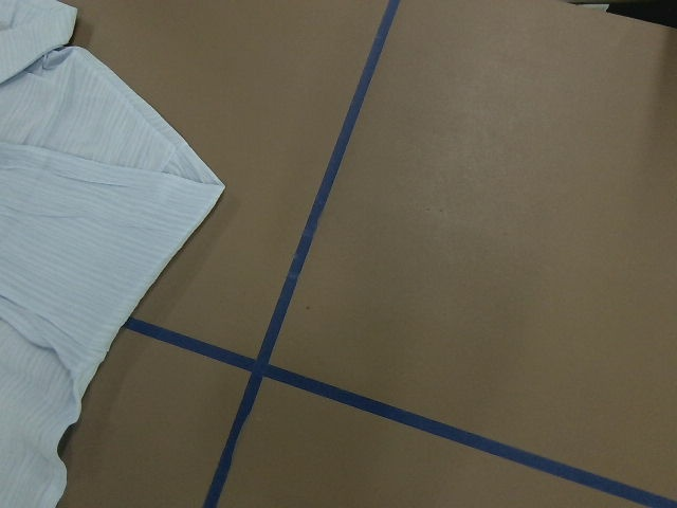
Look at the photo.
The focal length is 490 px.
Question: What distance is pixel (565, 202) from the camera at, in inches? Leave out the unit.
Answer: 16.1

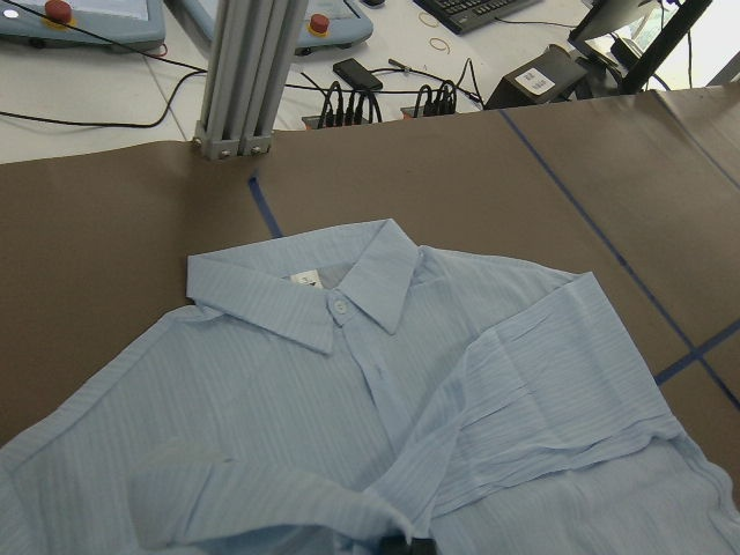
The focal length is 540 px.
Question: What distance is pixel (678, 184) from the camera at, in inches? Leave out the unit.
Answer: 33.1

